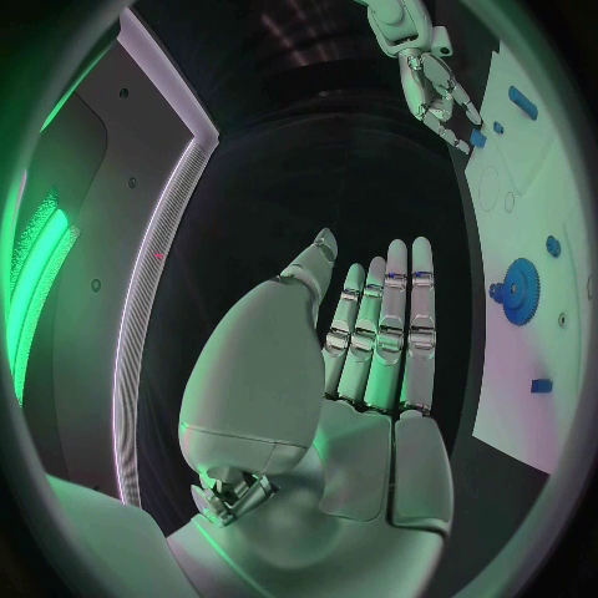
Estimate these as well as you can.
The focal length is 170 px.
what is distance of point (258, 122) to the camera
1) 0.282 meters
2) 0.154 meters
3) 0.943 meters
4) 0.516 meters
3
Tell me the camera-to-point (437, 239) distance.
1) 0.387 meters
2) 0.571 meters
1
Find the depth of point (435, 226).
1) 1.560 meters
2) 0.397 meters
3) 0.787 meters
2
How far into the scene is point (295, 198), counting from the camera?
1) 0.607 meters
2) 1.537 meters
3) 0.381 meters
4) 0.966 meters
1
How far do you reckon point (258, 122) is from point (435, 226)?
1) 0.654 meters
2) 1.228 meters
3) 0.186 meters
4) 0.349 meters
2
